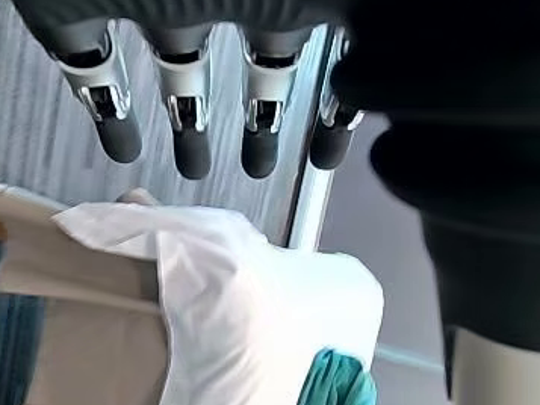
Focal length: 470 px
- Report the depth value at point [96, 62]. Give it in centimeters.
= 13.4
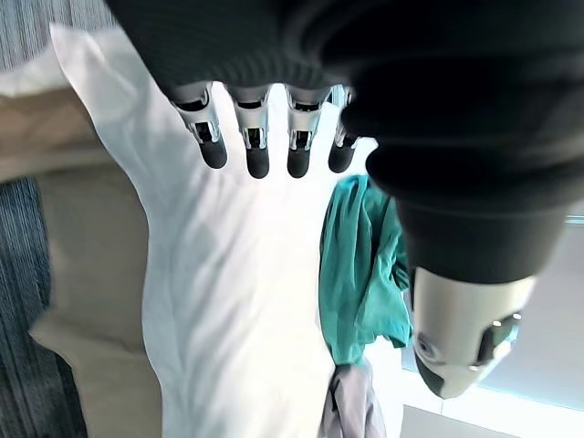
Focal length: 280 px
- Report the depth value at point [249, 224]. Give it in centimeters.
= 21.7
